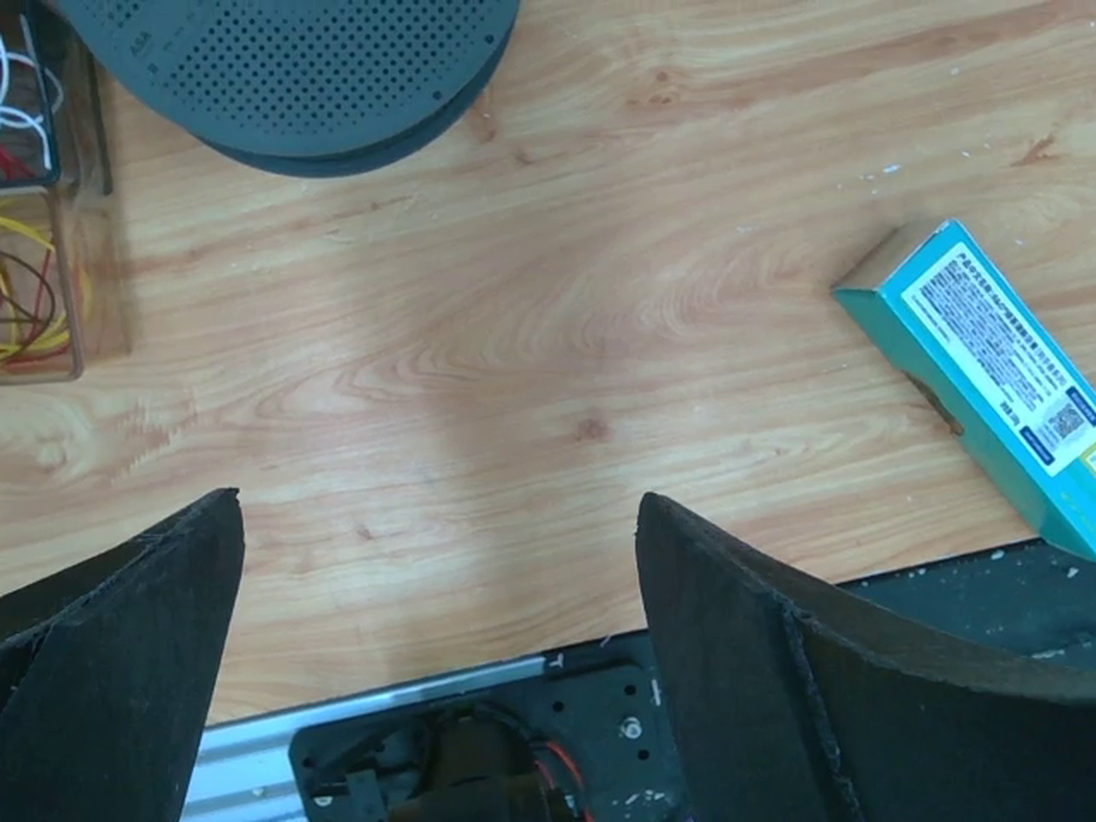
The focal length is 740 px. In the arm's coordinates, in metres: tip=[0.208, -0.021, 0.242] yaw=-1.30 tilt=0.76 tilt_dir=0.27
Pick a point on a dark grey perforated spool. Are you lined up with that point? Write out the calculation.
Dark grey perforated spool: at (317, 86)
Going straight down, the gripper lands at: (441, 392)
Gap right in the image ≈ -0.050 m
Gap up in the image ≈ 0.129 m
Image right, in the arm's axes = (cos(yaw), sin(yaw)) = (cos(-1.30), sin(-1.30)) = (0.267, -0.964)
Image up, in the arm's axes = (-sin(yaw), cos(yaw)) = (0.964, 0.267)
Move = gap right × image right + gap up × image up = -0.050 × (0.267, -0.964) + 0.129 × (0.964, 0.267) = (0.111, 0.083) m
Target = tip + move = (0.208, -0.021) + (0.111, 0.083) = (0.319, 0.062) m
Length of the move = √(0.111² + 0.083²) = 0.139 m
Lined up (within 0.02 m)? 0.139 ≥ 0.02, so no
